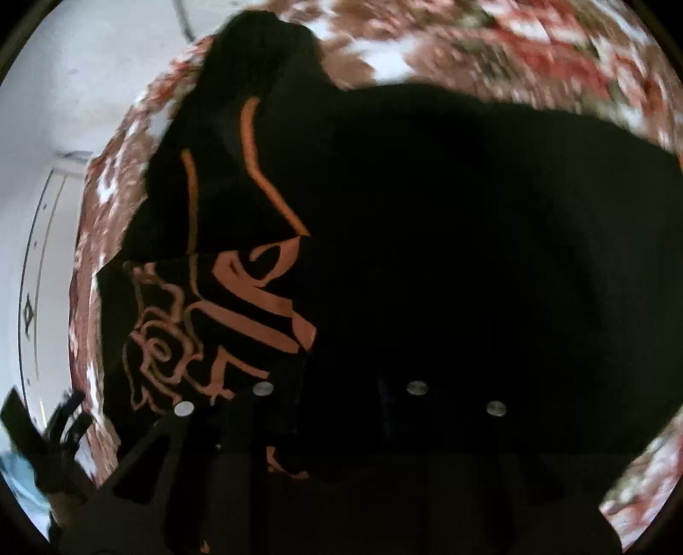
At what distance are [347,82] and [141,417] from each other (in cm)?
44.3

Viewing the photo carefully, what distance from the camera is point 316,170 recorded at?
0.167 meters

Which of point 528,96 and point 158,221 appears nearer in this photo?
point 528,96

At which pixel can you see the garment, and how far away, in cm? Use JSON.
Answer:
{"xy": [470, 235], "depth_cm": 12.7}

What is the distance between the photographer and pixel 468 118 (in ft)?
0.442

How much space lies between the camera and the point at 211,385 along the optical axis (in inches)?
6.88

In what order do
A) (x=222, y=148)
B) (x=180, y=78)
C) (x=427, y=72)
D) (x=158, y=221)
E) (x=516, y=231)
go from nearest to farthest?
(x=516, y=231) < (x=427, y=72) < (x=222, y=148) < (x=158, y=221) < (x=180, y=78)

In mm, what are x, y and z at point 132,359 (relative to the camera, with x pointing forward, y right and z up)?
(232, -254, -101)

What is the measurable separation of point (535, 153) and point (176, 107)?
535 millimetres

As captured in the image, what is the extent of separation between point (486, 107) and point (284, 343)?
8.16 inches

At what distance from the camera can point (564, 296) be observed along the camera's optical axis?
0.330ft

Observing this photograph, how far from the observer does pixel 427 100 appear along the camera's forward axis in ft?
0.476

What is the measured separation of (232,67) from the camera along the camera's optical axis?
0.233 m

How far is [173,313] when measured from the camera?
0.645 feet

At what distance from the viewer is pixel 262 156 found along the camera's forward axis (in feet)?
0.605

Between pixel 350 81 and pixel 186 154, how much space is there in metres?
0.199

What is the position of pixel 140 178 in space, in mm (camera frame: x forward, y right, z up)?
(359, -378, 184)

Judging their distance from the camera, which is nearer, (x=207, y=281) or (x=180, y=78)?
(x=207, y=281)
